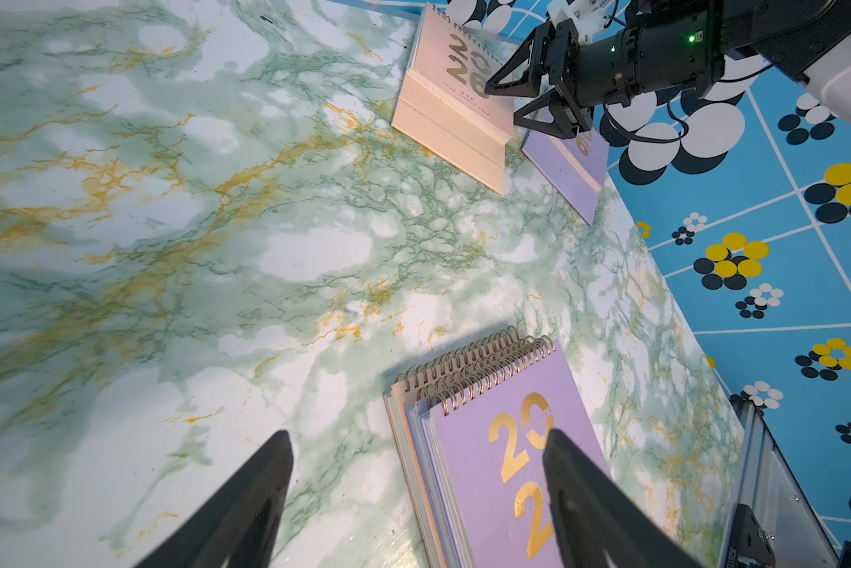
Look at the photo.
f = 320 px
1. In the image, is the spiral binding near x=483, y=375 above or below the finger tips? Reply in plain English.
The spiral binding near x=483, y=375 appears above the finger tips in the image.
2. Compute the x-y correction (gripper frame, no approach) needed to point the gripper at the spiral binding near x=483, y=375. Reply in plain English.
Shift 5.3 centimetres to the right and 8.4 centimetres down.
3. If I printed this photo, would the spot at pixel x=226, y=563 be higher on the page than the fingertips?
No.
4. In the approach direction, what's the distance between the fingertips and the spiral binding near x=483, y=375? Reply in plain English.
11.2 centimetres along the approach axis.
